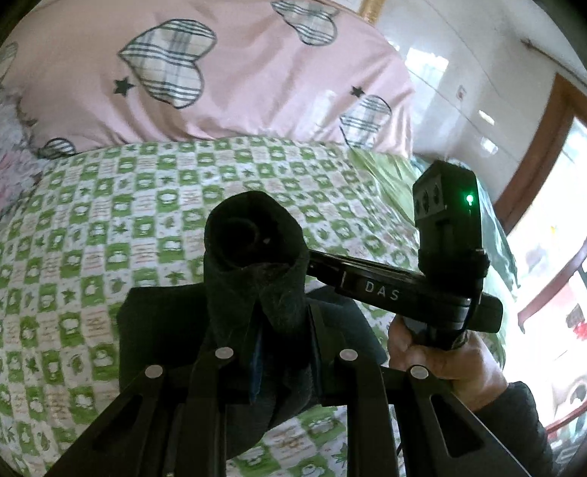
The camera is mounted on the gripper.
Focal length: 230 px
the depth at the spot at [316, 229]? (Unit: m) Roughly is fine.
Roughly 0.39 metres
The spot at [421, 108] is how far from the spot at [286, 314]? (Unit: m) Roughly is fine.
Roughly 1.28 metres
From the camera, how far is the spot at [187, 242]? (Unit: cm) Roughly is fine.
Roughly 32 centimetres
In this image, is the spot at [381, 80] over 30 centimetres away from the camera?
Yes
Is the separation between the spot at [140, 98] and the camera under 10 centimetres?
No
